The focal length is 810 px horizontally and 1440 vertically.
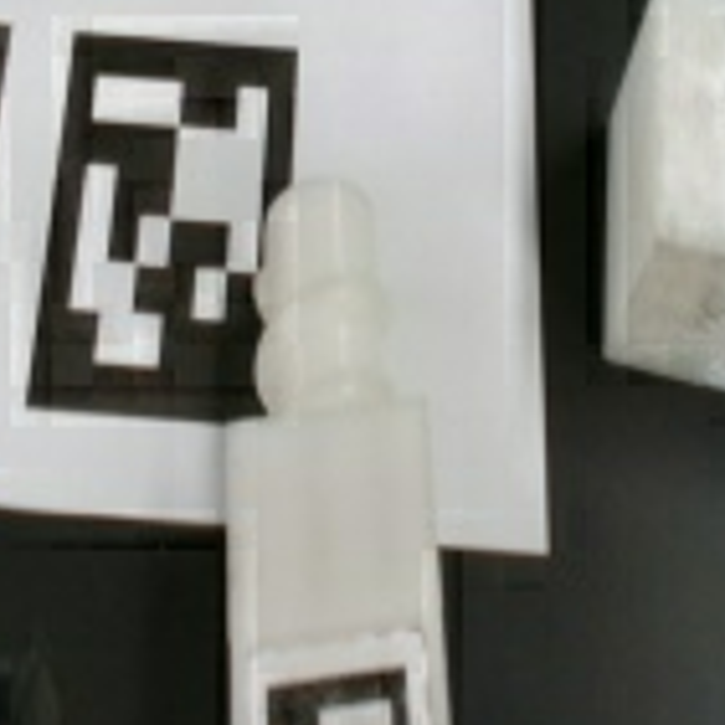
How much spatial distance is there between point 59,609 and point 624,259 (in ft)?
0.350

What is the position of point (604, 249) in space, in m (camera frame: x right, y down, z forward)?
(0.048, -0.013, 0.161)

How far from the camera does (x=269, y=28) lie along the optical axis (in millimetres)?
171

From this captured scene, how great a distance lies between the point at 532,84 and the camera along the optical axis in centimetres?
16.9

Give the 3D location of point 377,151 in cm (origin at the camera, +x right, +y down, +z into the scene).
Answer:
(0.3, -2.4, 16.5)

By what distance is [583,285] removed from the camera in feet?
0.524

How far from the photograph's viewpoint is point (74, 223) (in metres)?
0.160

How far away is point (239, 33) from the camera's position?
0.170m

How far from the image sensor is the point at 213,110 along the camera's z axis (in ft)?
0.545

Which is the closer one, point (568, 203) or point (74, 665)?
point (74, 665)

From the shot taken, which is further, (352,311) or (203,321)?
(203,321)

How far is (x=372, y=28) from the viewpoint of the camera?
0.171 metres

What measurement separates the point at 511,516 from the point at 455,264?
0.030m

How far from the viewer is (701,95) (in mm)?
134

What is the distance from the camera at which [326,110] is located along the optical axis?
16.7cm

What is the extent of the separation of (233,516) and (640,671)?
7.4 centimetres

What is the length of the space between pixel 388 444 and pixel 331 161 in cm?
5.4

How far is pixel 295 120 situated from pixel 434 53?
0.100ft

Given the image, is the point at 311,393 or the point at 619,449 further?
the point at 619,449

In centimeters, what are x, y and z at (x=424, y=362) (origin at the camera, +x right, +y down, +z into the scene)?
(1.2, 0.0, 15.5)

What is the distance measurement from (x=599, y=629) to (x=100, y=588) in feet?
0.290
